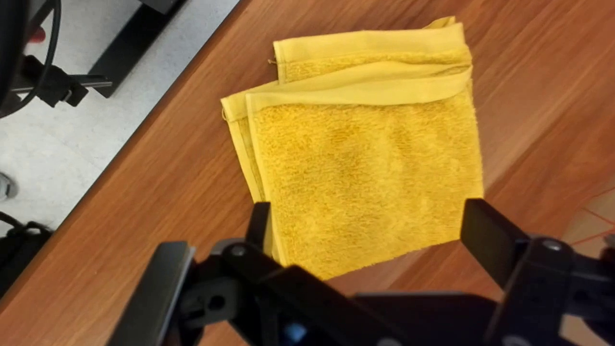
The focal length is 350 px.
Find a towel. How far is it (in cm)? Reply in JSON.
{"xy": [375, 154], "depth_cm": 27.2}
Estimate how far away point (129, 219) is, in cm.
27.2
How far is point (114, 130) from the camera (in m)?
0.964
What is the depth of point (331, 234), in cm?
28.9
